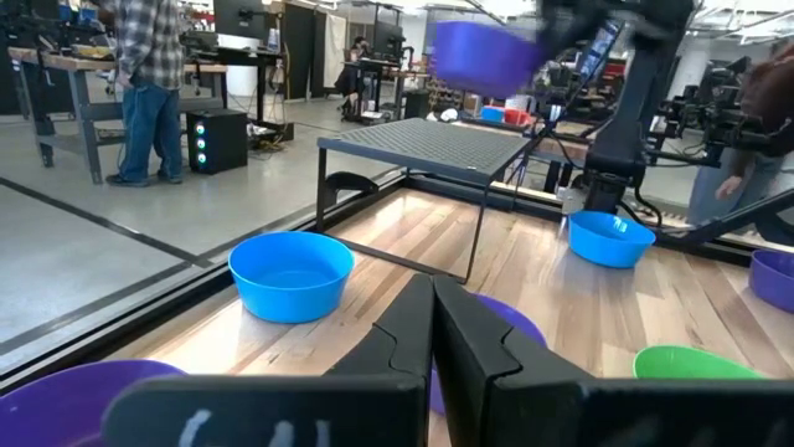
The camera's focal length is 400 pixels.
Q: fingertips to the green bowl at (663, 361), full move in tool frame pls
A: Right: 19.8 centimetres; down: 15.1 centimetres; forward: 16.6 centimetres
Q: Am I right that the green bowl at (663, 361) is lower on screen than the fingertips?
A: Yes
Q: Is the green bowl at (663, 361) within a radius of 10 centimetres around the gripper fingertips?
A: No
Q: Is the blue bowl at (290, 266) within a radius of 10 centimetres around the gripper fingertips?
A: No
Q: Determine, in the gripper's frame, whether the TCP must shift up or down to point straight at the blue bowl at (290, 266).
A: Down
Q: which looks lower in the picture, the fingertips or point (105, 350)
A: Point (105, 350)
